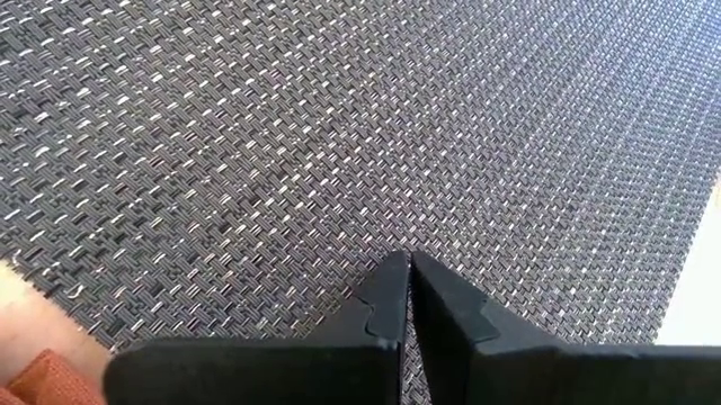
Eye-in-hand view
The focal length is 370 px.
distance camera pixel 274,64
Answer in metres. 0.110 metres.
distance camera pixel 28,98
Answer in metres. 0.084 metres.
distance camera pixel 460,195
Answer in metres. 0.126 metres.
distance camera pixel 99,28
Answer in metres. 0.093 metres.
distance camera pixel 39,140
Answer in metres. 0.084 metres.
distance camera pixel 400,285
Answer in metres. 0.080 metres.
